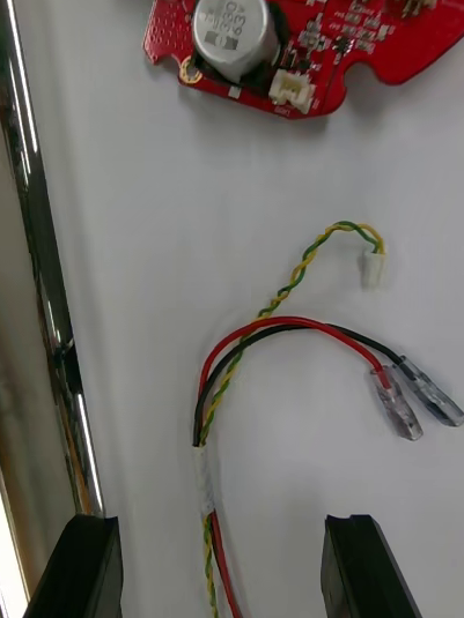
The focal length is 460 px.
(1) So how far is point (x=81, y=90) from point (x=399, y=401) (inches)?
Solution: About 4.8 in, straight-line.
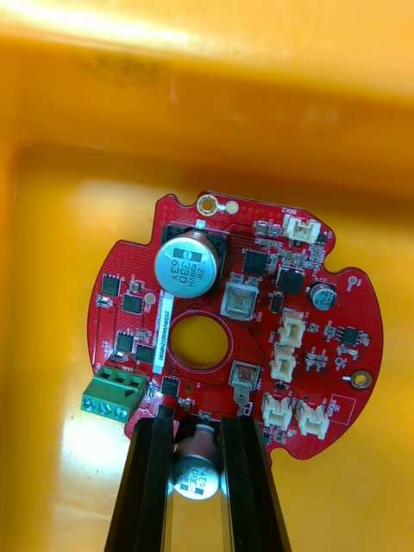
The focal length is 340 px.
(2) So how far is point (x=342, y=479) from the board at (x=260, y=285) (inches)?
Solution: About 3.2 in, straight-line.
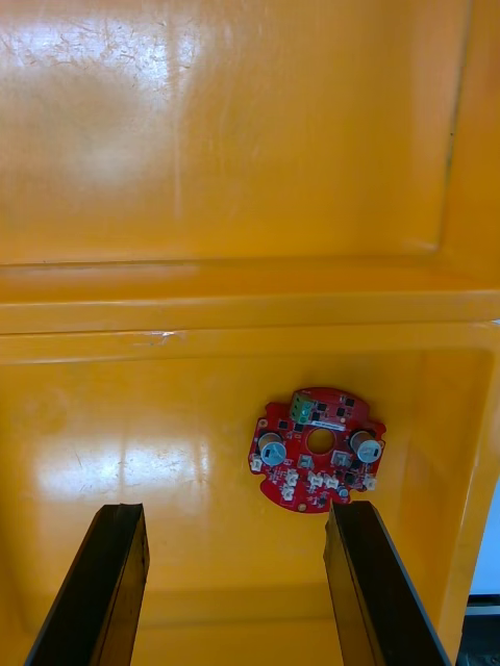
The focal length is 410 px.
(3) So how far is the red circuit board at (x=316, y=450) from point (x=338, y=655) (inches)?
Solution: About 7.4 in, straight-line.
